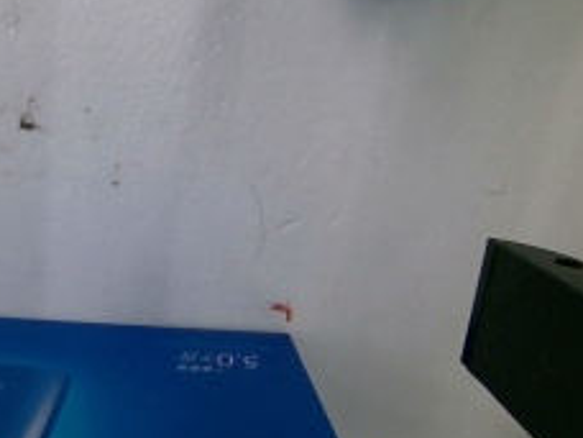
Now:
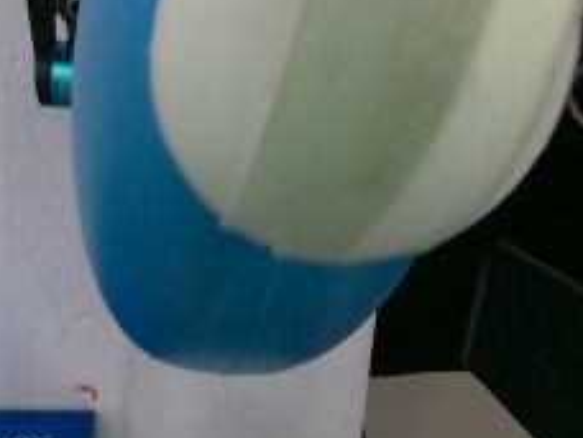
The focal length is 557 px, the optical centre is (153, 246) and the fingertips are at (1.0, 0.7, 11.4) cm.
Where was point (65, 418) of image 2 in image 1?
[265, 338]
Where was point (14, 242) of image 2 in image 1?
[220, 126]
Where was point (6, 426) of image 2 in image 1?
[201, 343]
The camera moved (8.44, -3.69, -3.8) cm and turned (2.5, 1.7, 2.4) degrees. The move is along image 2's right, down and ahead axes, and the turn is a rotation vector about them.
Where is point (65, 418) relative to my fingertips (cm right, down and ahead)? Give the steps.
Same point in image 1: (265, 338)
Lens distortion: small
Corrected for the turn = (265, 338) rotated by (-2.5, -1.7, -2.4) degrees = (253, 358)
Disparity in x = 253 - 65 = 188 px
Pixels from centre = 253 - 153 = 100 px
Depth = (focal length * move right - pixels from centre * move ahead) / disparity = (557 * 8.44 - 100 * (-3.8)) / 188 = (4701.08 - (-380)) / 188 = 5081.08 / 188 = 27.0 cm
Right of the camera = (x - centre x) * depth / focal length = (65 - 153) * 27.0 / 557 = -4.3 cm
Down from the camera = (y - centre y) * depth / focal length = (418 - 246) * 27.0 / 557 = 8.3 cm
Offset = (right, down, depth) - fingertips = (-4.3, 8.3, 27.0) - (1.0, 0.7, 11.4) = (-5.3, 7.6, 15.6) cm
Would the fingertips close on that exact spot? no
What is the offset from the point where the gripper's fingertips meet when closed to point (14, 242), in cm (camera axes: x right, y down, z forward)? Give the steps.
Same point in image 1: (220, 126)
Lens distortion: small
Corrected for the turn = (220, 126) rotated by (-2.5, -1.7, -2.4) degrees = (198, 149)
Disparity in x = 198 - 14 = 184 px
Pixels from centre = 198 - 153 = 45 px
Depth = (focal length * move right - pixels from centre * move ahead) / disparity = (557 * 8.44 - 45 * (-3.8)) / 184 = (4701.08 - (-171)) / 184 = 4872.08 / 184 = 26.5 cm
Right of the camera = (x - centre x) * depth / focal length = (14 - 153) * 26.5 / 557 = -6.6 cm
Down from the camera = (y - centre y) * depth / focal length = (242 - 246) * 26.5 / 557 = -0.2 cm
Offset = (right, down, depth) - fingertips = (-6.6, -0.2, 26.5) - (1.0, 0.7, 11.4) = (-7.6, -0.9, 15.1) cm
Would the fingertips close on that exact spot? no
